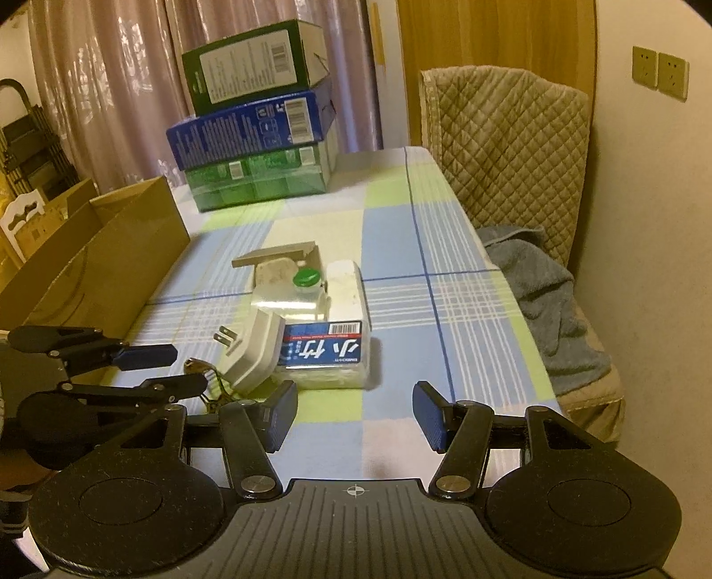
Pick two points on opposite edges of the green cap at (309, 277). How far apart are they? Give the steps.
Physical size ≈ 3.1 cm
Opposite edges: (293, 277), (321, 277)
Size in pixels = 321 − 293 = 28 px
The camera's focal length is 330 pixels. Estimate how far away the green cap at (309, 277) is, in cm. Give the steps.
Depth = focal length × physical size / size in pixels = 330 × 3.1 / 28 = 36.5 cm
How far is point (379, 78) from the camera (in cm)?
117.3
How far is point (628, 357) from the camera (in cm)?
61.6
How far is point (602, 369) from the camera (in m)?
0.545
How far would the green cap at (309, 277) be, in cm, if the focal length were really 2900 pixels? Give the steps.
Depth = focal length × physical size / size in pixels = 2900 × 3.1 / 28 = 321.1 cm
